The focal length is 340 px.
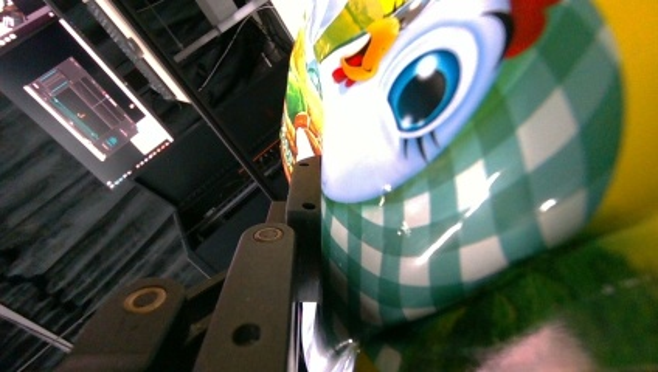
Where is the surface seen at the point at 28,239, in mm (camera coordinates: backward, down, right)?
(-1857, 302, -1665)

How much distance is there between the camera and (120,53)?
5.039ft

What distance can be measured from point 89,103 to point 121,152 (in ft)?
0.773

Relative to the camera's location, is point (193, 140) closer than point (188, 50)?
No

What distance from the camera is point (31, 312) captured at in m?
1.970

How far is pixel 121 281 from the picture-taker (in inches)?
84.11

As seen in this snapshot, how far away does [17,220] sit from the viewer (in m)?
1.810

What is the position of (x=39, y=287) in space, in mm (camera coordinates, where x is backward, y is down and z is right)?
(-1952, 599, -1685)

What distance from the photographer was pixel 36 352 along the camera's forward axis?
2078 mm

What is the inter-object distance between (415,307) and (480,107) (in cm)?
3.8

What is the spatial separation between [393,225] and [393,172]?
0.034ft

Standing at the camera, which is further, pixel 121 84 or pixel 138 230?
pixel 138 230

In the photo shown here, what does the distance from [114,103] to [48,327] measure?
1574mm

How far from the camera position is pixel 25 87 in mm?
1334

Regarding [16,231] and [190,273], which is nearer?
[16,231]

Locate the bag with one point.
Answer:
(480, 179)

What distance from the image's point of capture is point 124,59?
5.015 ft

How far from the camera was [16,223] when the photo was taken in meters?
1.811
